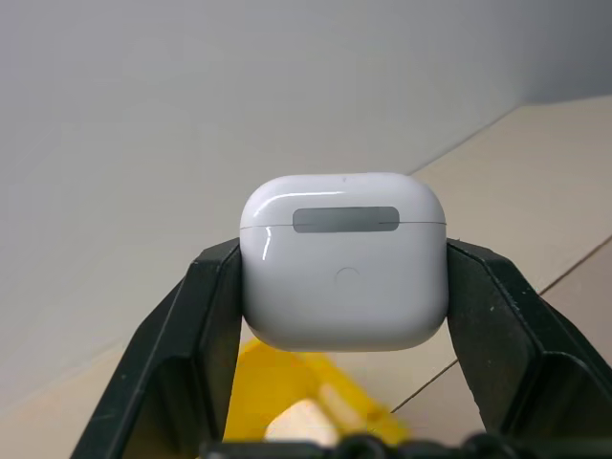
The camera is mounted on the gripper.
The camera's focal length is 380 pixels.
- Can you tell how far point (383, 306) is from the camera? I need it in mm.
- 85 millimeters
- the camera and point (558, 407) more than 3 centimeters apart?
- yes
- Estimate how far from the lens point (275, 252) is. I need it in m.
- 0.087 meters
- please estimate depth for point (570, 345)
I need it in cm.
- 6.0 centimeters
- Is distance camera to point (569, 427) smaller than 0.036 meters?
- no
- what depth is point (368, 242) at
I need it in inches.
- 3.4 inches
